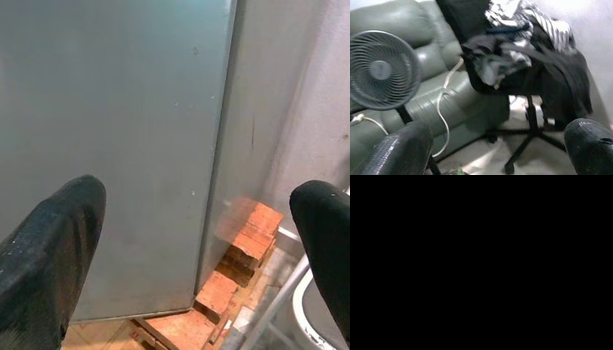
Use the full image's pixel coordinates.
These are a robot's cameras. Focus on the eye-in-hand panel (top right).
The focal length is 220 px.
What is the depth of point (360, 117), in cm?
97.3
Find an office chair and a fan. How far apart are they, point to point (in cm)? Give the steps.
Office chair: pixel (529, 71), depth ~ 80.4 cm
Fan: pixel (378, 71), depth ~ 65.7 cm
Difference in the image plane ~ 48.2 cm
Depth difference = 80.4 - 65.7 = 14.7 cm
Distance = sqrt(difference in the image plane**2 + depth difference**2) = sqrt(48.2**2 + 14.7**2) = 50.4 cm
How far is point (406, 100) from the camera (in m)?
0.70
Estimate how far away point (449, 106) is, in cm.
104.9
